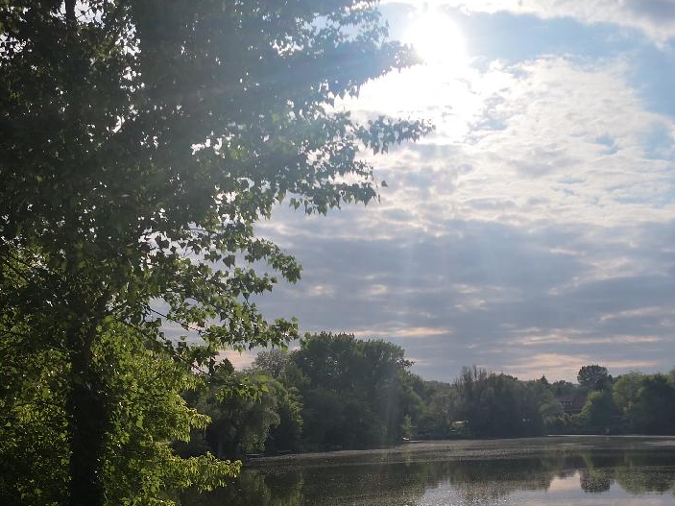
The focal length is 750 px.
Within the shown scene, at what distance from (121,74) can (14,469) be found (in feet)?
21.7

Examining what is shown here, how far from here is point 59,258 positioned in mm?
8897

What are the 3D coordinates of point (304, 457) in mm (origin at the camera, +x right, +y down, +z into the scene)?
(-3228, 20907, 77490)

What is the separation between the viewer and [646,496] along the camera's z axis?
35781 mm

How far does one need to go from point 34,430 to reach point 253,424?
5707 centimetres

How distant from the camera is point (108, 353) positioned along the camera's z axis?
1181cm

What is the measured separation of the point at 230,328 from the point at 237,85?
3.67m

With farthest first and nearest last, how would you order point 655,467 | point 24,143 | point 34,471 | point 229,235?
point 655,467, point 34,471, point 229,235, point 24,143

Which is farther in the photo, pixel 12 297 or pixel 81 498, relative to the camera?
pixel 81 498

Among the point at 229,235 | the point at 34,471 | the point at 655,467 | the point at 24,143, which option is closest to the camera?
the point at 24,143

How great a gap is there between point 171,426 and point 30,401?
2263 millimetres

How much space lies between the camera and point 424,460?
2720 inches

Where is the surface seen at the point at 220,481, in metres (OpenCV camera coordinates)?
(-2.06, 4.07, 13.65)

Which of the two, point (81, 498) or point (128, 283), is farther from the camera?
point (81, 498)

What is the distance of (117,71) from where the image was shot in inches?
378

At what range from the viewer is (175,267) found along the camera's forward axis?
959 cm

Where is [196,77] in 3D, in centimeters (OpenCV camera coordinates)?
(-170, -214, 927)

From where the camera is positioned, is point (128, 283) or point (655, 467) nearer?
point (128, 283)

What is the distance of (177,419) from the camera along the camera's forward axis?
13112 millimetres

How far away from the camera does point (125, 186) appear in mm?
8692

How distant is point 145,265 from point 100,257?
4.03 ft

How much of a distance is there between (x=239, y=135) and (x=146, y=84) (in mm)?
1247

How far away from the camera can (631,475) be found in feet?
154
